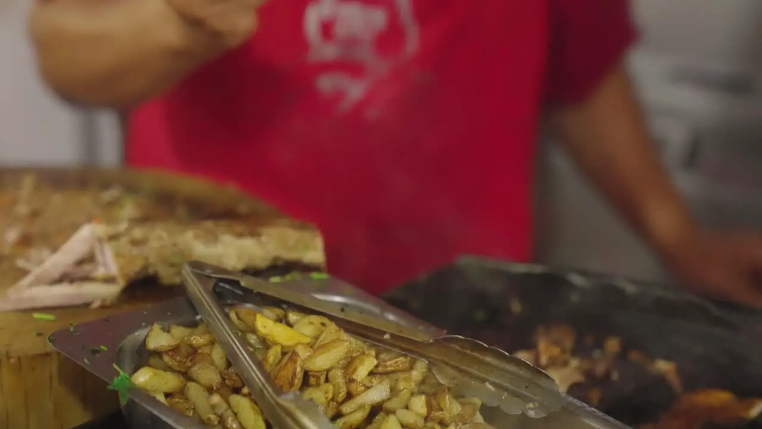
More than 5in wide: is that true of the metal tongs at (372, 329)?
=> No
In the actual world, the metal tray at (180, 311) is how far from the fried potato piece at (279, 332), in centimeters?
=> 8.5cm
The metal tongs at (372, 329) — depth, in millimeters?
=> 822mm
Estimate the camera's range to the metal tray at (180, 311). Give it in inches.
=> 32.3in
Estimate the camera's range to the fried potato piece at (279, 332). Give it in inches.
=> 31.1in
